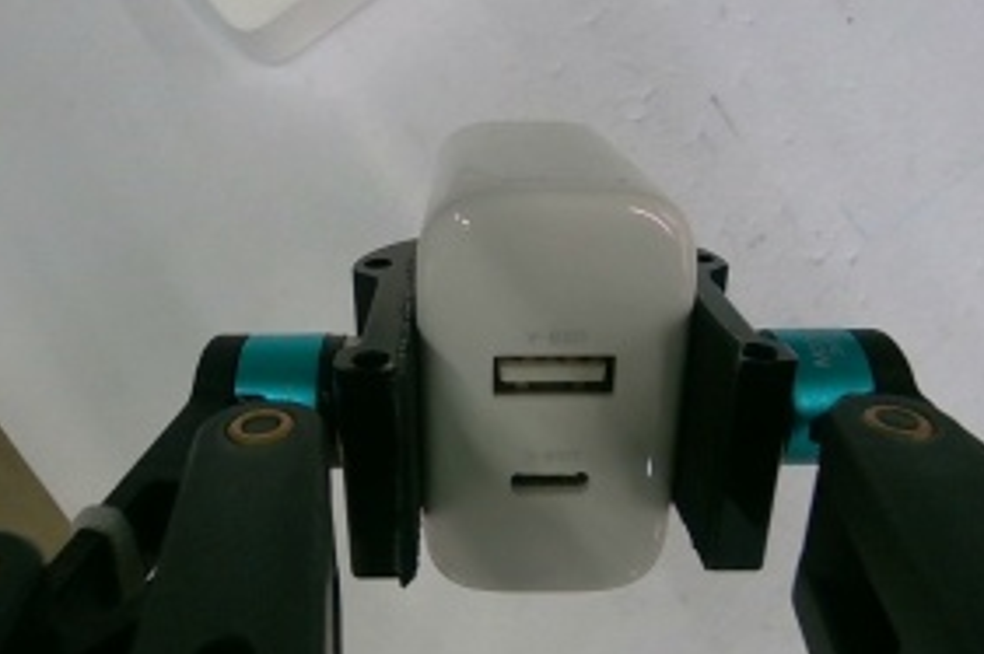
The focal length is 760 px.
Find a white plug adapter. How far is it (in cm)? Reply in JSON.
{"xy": [555, 243], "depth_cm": 8.6}
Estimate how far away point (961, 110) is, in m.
0.232
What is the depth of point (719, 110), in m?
0.232
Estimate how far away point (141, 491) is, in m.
0.074
